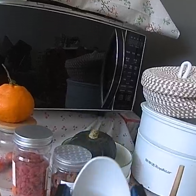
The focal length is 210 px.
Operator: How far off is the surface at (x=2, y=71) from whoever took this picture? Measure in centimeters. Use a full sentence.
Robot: The surface at (x=2, y=71) appears at a camera distance of 44.1 centimeters.
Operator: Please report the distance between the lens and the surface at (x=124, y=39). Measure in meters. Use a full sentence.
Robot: The distance from the camera to the surface at (x=124, y=39) is 0.580 meters.
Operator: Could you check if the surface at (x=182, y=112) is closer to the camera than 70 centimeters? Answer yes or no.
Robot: yes
